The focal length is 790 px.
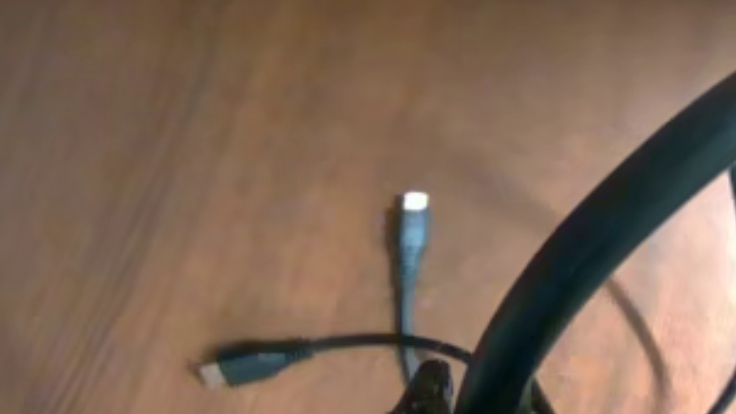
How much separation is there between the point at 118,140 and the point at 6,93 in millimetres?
67

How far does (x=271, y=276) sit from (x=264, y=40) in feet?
0.40

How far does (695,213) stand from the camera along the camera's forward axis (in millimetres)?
374

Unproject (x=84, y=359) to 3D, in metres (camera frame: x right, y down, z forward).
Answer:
(-0.138, 0.074, 0.424)

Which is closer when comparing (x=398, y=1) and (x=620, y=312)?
(x=620, y=312)

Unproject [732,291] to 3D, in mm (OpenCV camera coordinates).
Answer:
(177, 42, 369)

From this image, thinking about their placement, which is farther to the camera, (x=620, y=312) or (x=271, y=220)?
(x=271, y=220)

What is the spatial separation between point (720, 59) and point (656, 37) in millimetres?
34

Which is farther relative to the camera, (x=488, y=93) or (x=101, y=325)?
(x=101, y=325)

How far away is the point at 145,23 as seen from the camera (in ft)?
1.40

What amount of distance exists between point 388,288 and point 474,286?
4.2cm

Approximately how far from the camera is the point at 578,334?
381 mm

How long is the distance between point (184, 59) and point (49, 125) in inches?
3.02

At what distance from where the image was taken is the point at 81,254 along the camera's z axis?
0.43 meters

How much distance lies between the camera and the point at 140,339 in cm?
41.9

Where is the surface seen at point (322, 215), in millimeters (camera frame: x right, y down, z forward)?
(-21, 4, 406)

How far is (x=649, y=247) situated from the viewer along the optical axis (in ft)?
1.24

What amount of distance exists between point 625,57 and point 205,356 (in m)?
0.26

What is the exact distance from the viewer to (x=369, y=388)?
0.40 m

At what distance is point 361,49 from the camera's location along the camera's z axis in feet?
1.33

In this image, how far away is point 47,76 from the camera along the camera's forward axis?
43.5 cm
